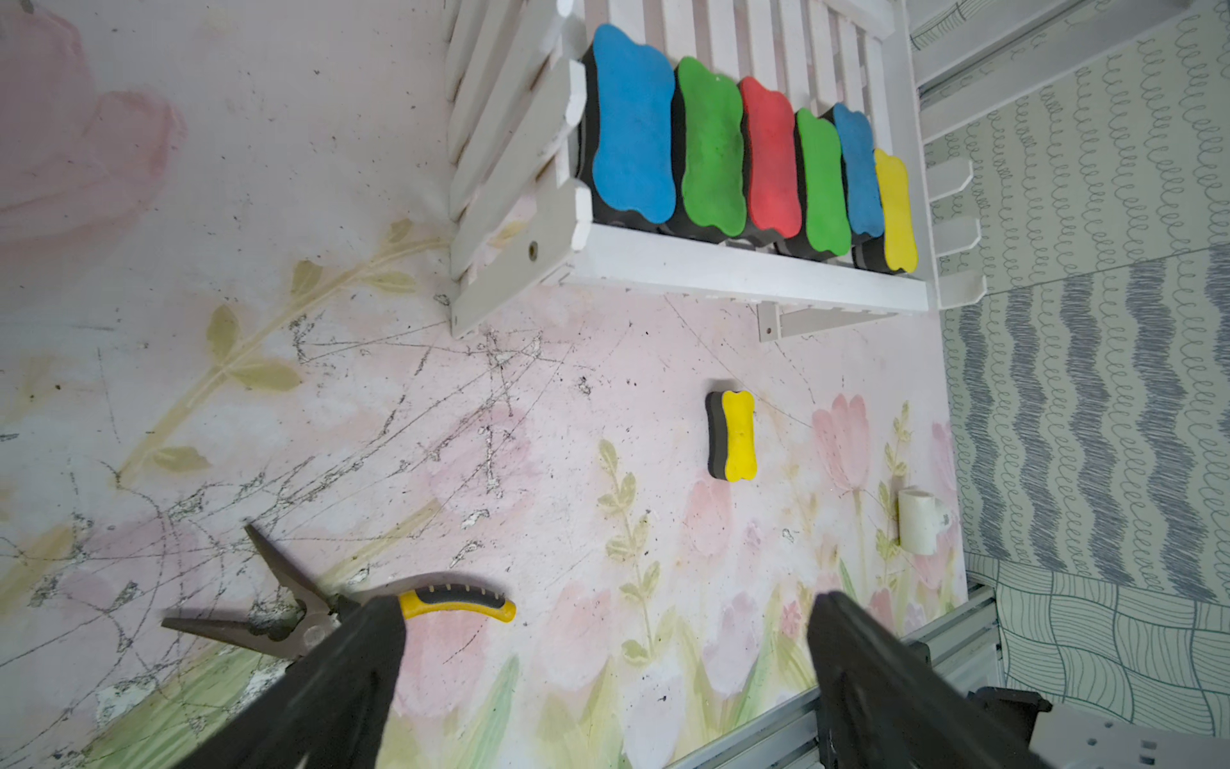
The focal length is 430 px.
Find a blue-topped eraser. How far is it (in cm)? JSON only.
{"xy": [865, 209], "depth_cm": 24.6}
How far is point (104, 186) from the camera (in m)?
0.199
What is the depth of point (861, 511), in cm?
47.6
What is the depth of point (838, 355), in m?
0.480
